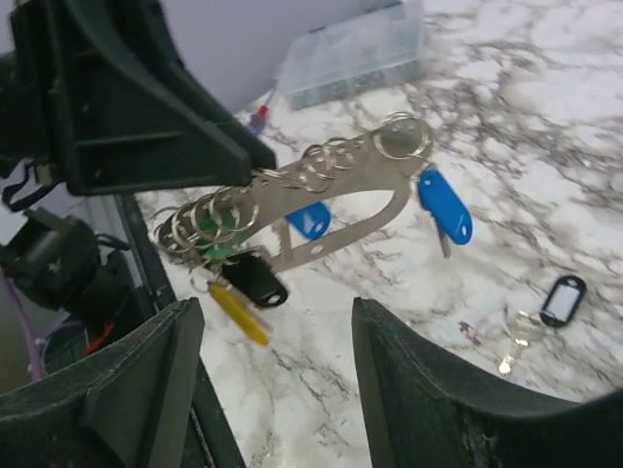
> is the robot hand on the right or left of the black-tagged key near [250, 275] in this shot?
right
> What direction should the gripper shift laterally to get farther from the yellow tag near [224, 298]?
right
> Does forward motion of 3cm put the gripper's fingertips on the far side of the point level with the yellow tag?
no
